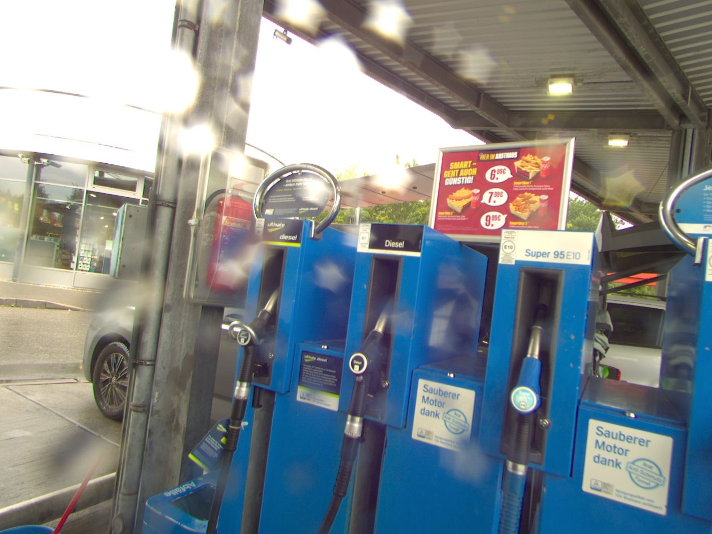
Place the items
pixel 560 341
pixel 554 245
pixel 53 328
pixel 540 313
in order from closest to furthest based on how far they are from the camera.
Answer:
pixel 554 245, pixel 540 313, pixel 560 341, pixel 53 328

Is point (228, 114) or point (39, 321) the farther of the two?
point (39, 321)

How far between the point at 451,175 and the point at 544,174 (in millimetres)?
251

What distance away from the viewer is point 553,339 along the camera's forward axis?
2.21 metres

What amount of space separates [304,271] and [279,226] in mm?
161

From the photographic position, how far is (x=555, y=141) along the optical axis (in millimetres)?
1285

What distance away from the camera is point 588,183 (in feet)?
4.23

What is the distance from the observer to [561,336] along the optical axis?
201 cm

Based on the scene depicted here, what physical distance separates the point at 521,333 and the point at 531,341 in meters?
0.06

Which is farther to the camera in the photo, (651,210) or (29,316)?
(651,210)

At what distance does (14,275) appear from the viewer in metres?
12.8

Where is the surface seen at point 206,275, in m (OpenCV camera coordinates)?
(-0.64, 0.04, 1.89)

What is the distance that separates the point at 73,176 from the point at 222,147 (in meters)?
16.8

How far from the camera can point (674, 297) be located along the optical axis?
1285 millimetres

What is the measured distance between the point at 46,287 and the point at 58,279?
0.75 meters

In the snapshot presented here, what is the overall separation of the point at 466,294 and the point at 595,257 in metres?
0.40

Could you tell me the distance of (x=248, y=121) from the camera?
1.97 metres

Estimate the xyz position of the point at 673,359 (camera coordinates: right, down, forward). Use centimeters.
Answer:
(104, 29, 142)

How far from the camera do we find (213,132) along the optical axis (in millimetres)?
2036

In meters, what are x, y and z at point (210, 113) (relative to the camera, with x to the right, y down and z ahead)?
(-0.67, -0.68, 2.05)

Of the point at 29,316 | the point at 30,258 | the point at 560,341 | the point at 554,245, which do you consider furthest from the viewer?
the point at 30,258

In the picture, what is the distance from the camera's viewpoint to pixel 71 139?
42.2 ft

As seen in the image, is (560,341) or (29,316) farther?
(29,316)
